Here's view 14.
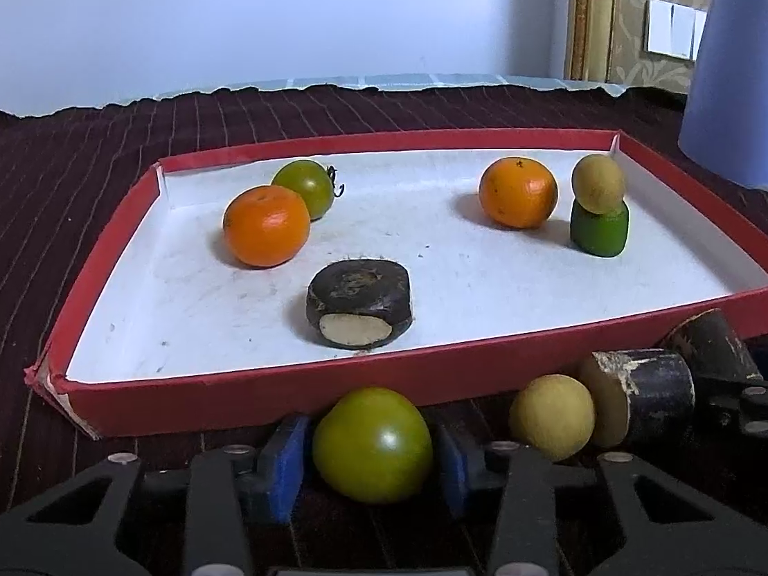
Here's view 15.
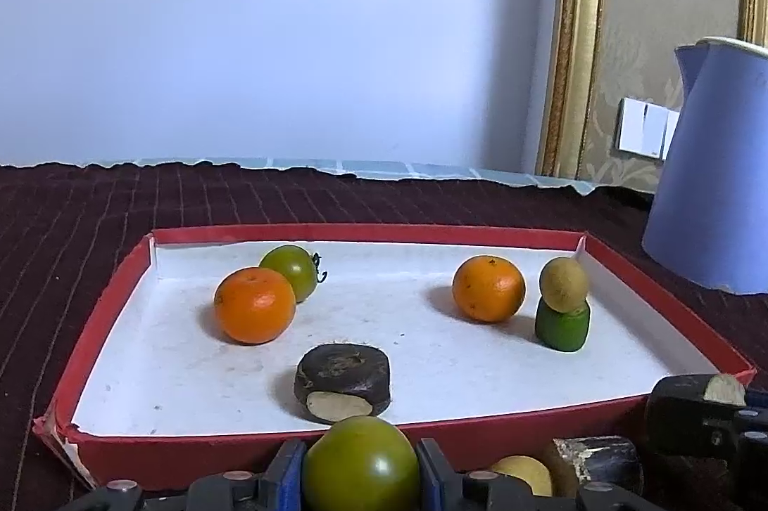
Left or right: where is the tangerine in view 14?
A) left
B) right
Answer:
A)
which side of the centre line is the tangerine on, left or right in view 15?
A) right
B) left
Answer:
B)
